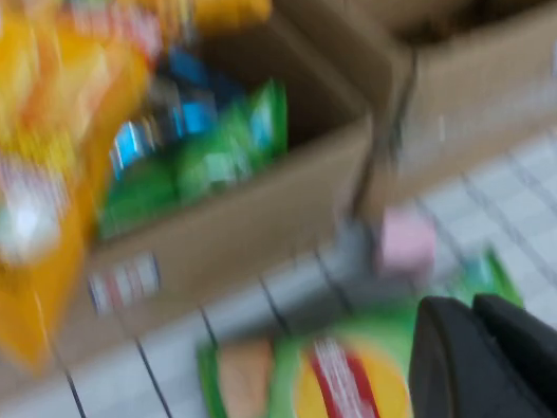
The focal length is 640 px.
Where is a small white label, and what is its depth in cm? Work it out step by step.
Pixel: (132, 280)
Opposite edges: (92, 297), (157, 270)
Apparent size = sqrt((157 - 92)^2 + (297 - 270)^2) = 70 px
Physical size ≈ 4.1 cm
Distance from the camera = focal length * physical size / apparent size = 640 * 4.1 / 70 = 37.5 cm
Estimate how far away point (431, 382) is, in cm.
10.1
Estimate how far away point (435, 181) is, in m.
0.50
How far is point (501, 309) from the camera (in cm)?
10.3
